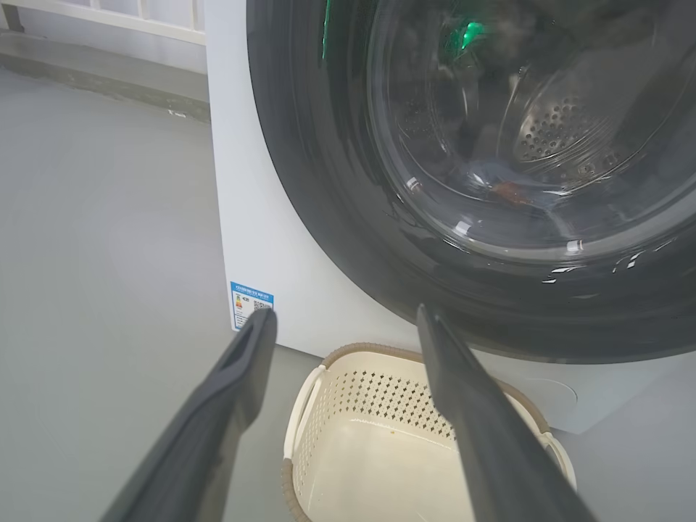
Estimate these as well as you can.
<question>distance from camera to the spot at pixel (288, 293) (cm)? Answer in a sentence.</question>
<answer>The depth is 49.1cm.</answer>
<question>What depth would a depth sensor at the camera report for the spot at pixel (114, 487) (cm)? Tell me briefly.</question>
<answer>Close to 42.0cm.</answer>
<question>If you measured straight from the spot at pixel (114, 487) to the spot at pixel (171, 112) with a ruler, what would you get (cm)? Tell me briefly.</question>
<answer>Around 106.1cm.</answer>
<question>What depth would a depth sensor at the camera report for the spot at pixel (317, 226) (cm)? Tell me briefly.</question>
<answer>Somewhere near 35.9cm.</answer>
<question>Identify the one closer to the camera: the spot at pixel (452, 241) or the spot at pixel (171, 112). Tell me briefly.</question>
<answer>Closer: the spot at pixel (452, 241)</answer>
